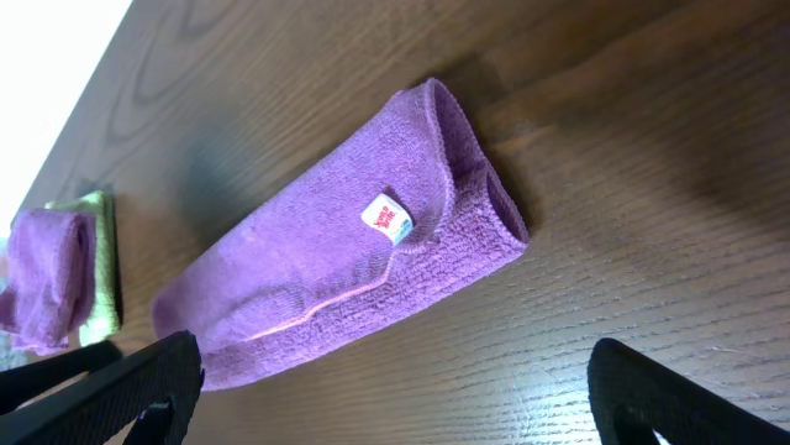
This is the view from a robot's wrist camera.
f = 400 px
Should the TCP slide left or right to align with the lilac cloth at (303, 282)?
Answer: left
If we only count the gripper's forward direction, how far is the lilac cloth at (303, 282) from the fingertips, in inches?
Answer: 5.1 in
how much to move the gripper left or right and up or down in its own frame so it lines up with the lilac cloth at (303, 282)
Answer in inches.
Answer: 2.1 in to the left, 2.4 in down
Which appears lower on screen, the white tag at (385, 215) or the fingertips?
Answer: the fingertips
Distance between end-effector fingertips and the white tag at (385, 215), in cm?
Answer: 10.9 cm
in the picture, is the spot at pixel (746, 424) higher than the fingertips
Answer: no
